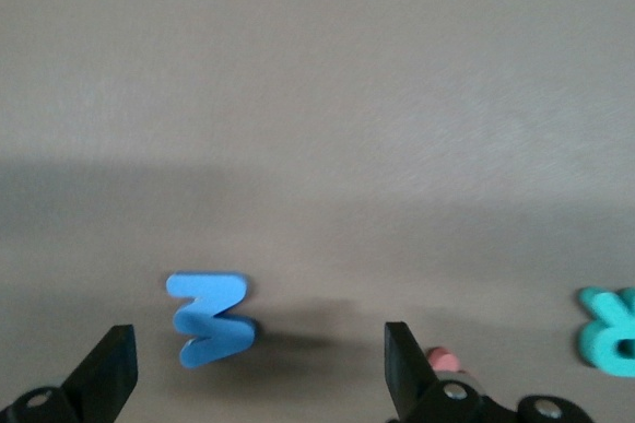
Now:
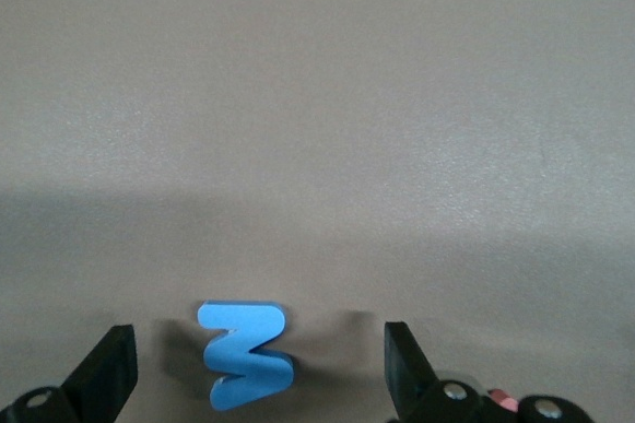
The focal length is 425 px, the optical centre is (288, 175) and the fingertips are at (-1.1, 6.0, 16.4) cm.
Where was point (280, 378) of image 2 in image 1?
[242, 340]
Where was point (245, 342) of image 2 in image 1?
[209, 308]
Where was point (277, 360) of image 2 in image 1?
[239, 324]
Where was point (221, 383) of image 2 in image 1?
[190, 344]
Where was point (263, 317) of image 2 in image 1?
[225, 286]
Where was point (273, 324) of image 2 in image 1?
[235, 292]
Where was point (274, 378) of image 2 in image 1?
[237, 340]
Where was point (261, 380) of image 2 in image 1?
[225, 342]
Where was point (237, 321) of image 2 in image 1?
[202, 290]
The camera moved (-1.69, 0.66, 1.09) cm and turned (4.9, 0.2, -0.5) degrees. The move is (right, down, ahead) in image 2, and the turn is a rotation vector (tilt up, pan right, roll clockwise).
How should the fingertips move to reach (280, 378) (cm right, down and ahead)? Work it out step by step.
Same point in image 1: (242, 340)
Lens distortion: small
With the camera's turn undone = (242, 340) rotated by (-4.9, -0.2, 0.5) degrees = (237, 383)
Parallax in x = 237 − 280 = -43 px
Pixels from centre = 237 − 288 = -51 px
Depth = (focal length × move right − pixels from centre × move ahead) ÷ parallax = (425 × (-1.69) − (-51) × 1.09) ÷ (-43) = (-718.25 − (-55.59)) ÷ (-43) = -662.66 ÷ (-43) = 15.4 cm
Right of the camera = (x − centre x) × depth ÷ focal length = (280 − 288) × 15.4 ÷ 425 = -0.3 cm
Down from the camera = (y − centre y) × depth ÷ focal length = (378 − 175) × 15.4 ÷ 425 = 7.4 cm
From the fingertips = (right, down, depth) − fingertips = (-0.3, 7.4, 15.4) − (-1.1, 6.0, 16.4) = (0.8, 1.4, -1.0) cm
Would closing now pinch that exact spot? maybe
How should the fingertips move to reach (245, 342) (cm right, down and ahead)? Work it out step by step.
Same point in image 1: (209, 308)
Lens distortion: small
With the camera's turn undone = (209, 308) rotated by (-4.9, -0.2, 0.5) degrees = (204, 348)
Parallax in x = 204 − 245 = -41 px
Pixels from centre = 204 − 288 = -84 px
Depth = (focal length × move right − pixels from centre × move ahead) ÷ parallax = (425 × (-1.69) − (-84) × 1.09) ÷ (-41) = (-718.25 − (-91.56)) ÷ (-41) = -626.69 ÷ (-41) = 15.3 cm
Right of the camera = (x − centre x) × depth ÷ focal length = (245 − 288) × 15.3 ÷ 425 = -1.5 cm
Down from the camera = (y − centre y) × depth ÷ focal length = (342 − 175) × 15.3 ÷ 425 = 6.0 cm
From the fingertips = (right, down, depth) − fingertips = (-1.5, 6.0, 15.3) − (-1.1, 6.0, 16.4) = (-0.4, 0.0, -1.1) cm
Would closing now pinch that exact spot? yes
